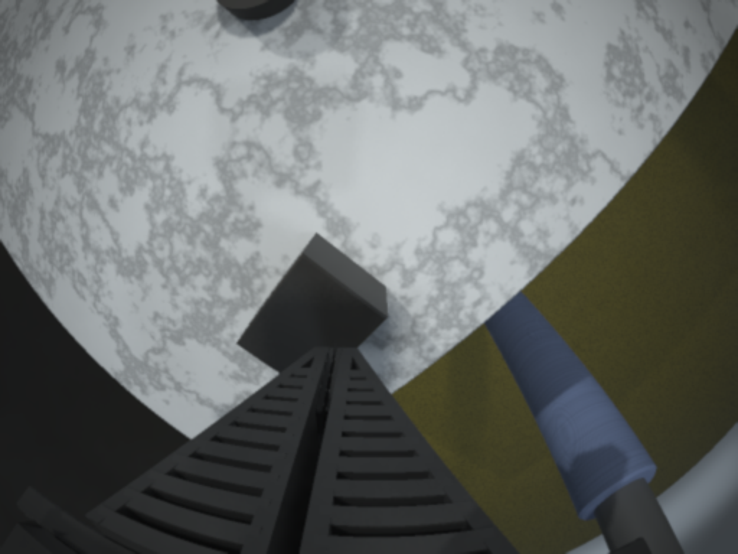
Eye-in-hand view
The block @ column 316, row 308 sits nine centimetres from the camera.
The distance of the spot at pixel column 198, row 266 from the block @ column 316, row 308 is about six centimetres.
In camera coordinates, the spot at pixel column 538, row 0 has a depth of seven centimetres.
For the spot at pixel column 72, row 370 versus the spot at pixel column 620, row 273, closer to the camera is the spot at pixel column 72, row 370.
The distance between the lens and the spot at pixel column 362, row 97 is nine centimetres.
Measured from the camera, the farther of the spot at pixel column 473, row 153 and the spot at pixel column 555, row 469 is the spot at pixel column 555, row 469.
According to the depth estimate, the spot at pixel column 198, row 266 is twelve centimetres from the camera.
